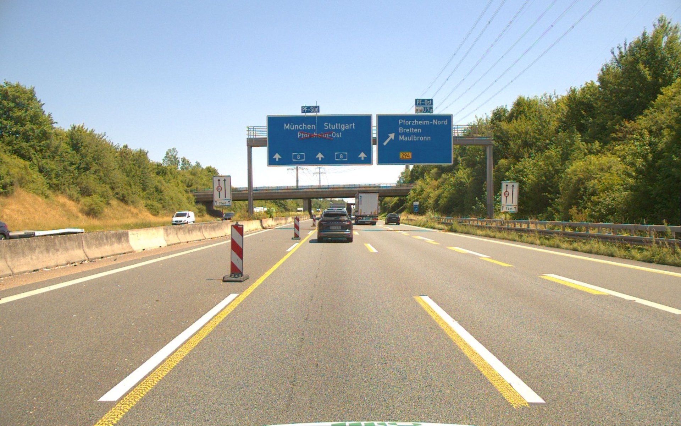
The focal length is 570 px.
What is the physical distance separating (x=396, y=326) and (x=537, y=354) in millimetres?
2164

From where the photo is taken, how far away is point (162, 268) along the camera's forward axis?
50.4 feet

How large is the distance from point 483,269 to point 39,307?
11.2 meters

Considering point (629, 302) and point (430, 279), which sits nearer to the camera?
point (629, 302)

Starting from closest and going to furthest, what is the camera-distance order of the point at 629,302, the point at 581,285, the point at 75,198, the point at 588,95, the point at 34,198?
the point at 629,302, the point at 581,285, the point at 588,95, the point at 34,198, the point at 75,198

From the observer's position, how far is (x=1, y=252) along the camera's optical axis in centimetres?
1312

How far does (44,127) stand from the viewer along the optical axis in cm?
7085

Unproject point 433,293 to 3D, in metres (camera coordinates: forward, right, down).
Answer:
(11.02, 1.69, 1.54)

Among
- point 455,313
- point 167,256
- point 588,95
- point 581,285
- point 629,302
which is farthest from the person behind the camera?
point 588,95

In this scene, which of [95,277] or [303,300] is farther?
[95,277]

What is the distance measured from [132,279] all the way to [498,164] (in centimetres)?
5086

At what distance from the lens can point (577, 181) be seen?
34440 millimetres

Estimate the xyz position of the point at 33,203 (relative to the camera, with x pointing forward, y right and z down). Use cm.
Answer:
(6318, -3448, -67)

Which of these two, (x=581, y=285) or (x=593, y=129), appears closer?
(x=581, y=285)

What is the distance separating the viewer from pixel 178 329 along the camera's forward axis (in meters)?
7.43

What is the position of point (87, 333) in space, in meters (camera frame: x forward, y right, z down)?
(7.19, -3.25, 1.48)

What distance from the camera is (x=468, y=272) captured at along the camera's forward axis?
15222 mm

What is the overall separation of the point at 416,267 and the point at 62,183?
225ft

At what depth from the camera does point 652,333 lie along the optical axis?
7606mm

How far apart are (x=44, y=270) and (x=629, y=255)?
19.2 metres

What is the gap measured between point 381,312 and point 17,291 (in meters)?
7.06

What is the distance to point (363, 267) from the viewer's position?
1623cm

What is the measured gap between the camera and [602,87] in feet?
143
